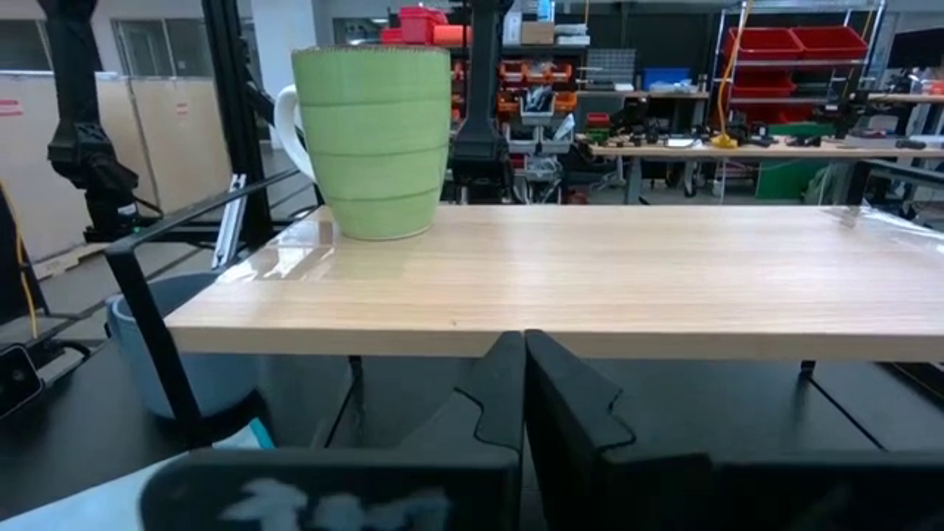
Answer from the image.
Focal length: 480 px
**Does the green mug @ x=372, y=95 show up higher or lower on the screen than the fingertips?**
higher

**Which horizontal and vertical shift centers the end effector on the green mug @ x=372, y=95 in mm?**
left 63 mm, up 53 mm

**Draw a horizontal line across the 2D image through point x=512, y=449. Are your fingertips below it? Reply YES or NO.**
NO

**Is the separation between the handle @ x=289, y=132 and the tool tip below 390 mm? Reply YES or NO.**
YES

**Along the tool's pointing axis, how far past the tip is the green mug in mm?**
167 mm

